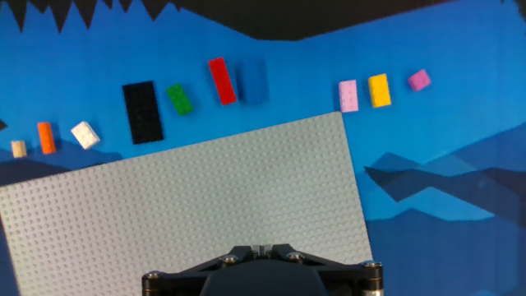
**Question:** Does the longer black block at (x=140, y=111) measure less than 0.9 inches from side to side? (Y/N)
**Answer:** N

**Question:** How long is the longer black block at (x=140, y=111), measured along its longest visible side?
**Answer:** 2.5 inches

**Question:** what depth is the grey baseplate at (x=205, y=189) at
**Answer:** 15.9 inches

